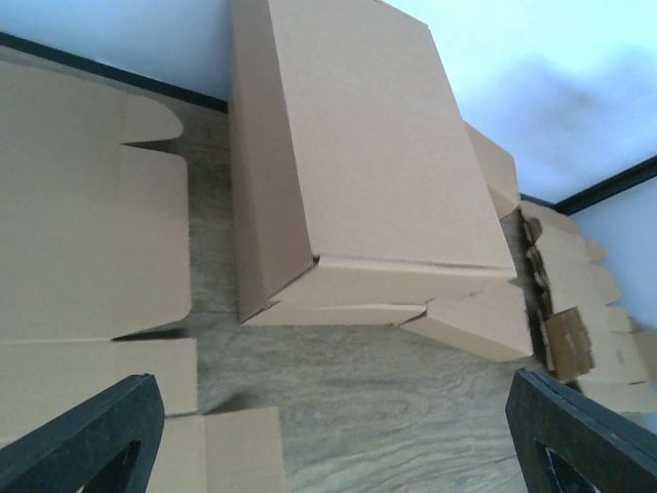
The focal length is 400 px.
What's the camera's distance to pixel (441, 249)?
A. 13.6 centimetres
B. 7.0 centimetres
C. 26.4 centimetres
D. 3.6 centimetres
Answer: C
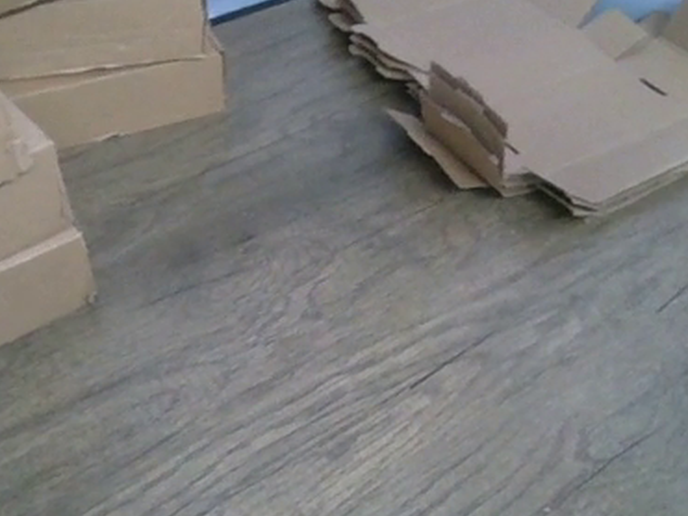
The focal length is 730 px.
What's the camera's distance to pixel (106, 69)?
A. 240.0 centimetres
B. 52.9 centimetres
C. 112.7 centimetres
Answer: B
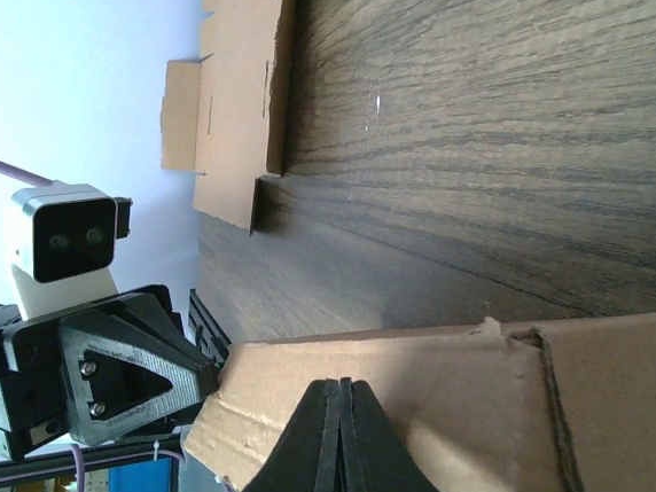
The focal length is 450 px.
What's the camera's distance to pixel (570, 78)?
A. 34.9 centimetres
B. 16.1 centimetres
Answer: B
